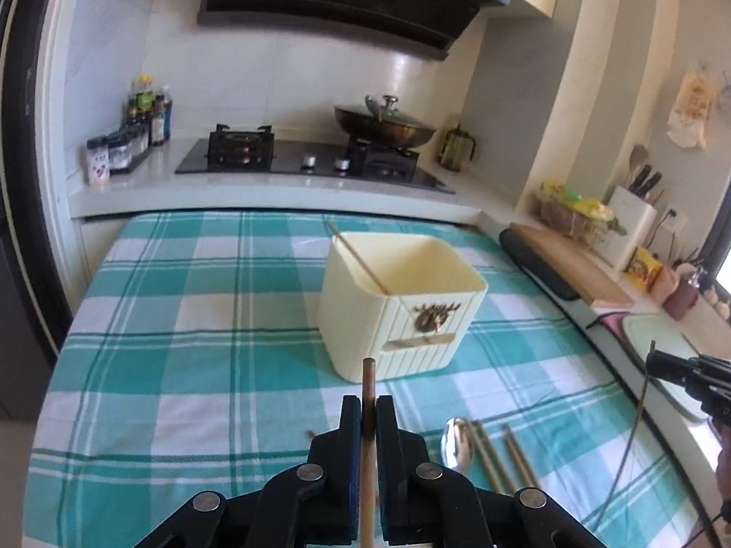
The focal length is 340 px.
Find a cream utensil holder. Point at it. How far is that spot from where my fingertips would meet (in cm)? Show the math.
Where the fingertips would meet: pixel (364, 408), depth ~ 13.1 cm
Cream utensil holder: pixel (400, 310), depth ~ 31.7 cm
Forward = object depth - fingertip depth = 31.7 - 13.1 = 18.6 cm
Right of the fingertips ~ 3.4 cm
Down from the fingertips ~ -4.5 cm
Distance = sqrt(forward**2 + right**2 + down**2) = sqrt(18.6**2 + 3.4**2 + (-4.5)**2) = 19.4 cm
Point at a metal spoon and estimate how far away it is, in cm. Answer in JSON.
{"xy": [457, 445], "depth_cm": 31.7}
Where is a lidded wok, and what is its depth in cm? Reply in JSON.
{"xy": [387, 125], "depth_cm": 78.7}
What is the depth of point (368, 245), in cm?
39.8
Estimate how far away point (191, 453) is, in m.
0.26
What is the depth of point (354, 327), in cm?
33.3
